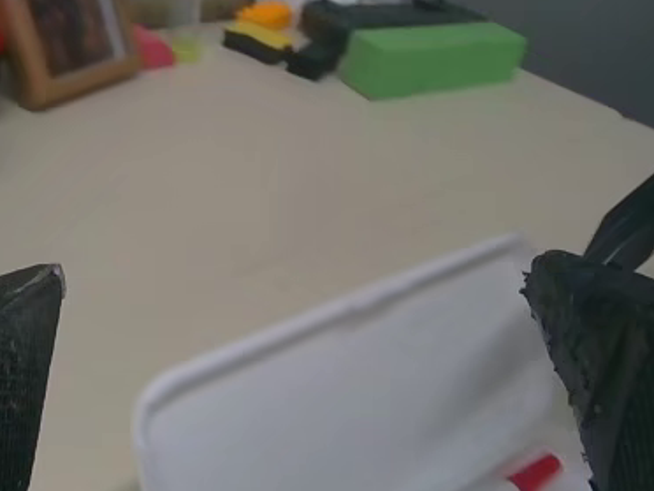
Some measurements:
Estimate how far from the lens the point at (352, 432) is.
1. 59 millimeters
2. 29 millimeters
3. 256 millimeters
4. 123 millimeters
3. 256 millimeters
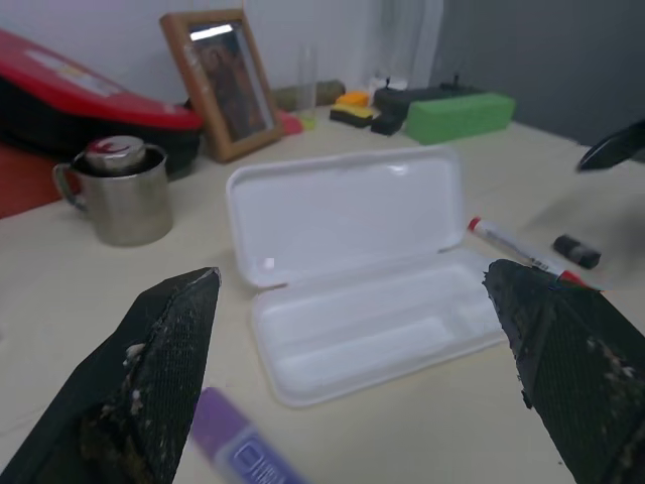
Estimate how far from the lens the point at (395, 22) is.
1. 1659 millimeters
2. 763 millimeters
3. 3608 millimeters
2. 763 millimeters
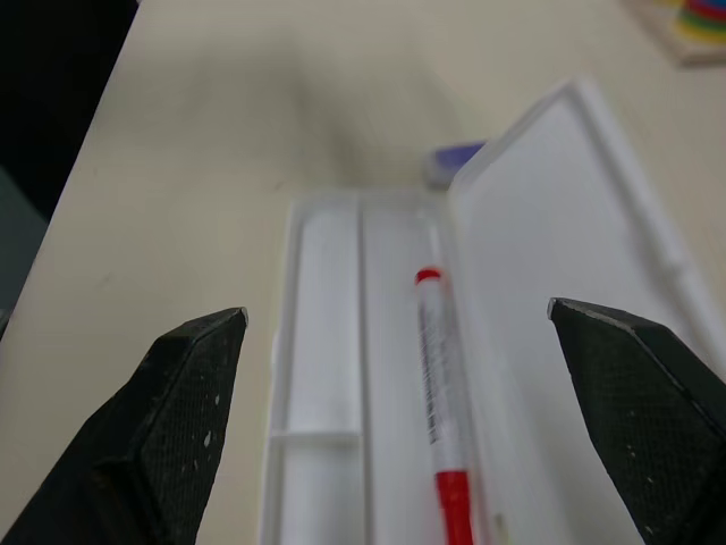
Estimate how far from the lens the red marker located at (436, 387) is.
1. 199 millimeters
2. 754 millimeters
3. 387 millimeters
1. 199 millimeters
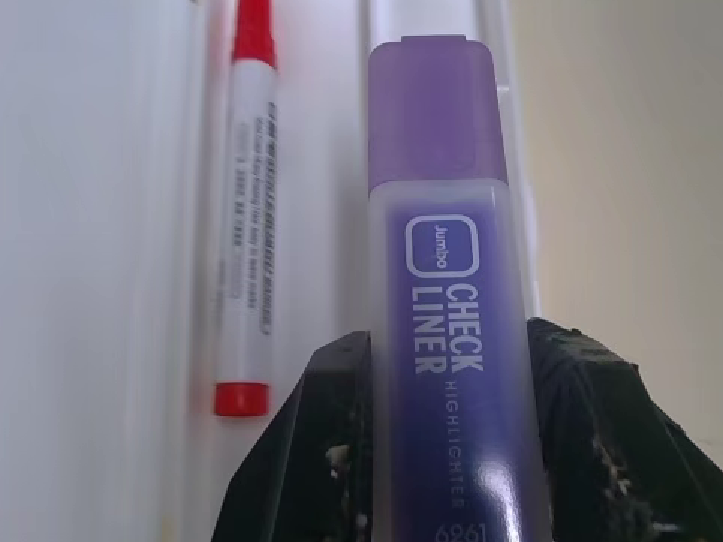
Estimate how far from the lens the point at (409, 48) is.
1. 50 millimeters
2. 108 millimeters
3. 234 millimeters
2. 108 millimeters
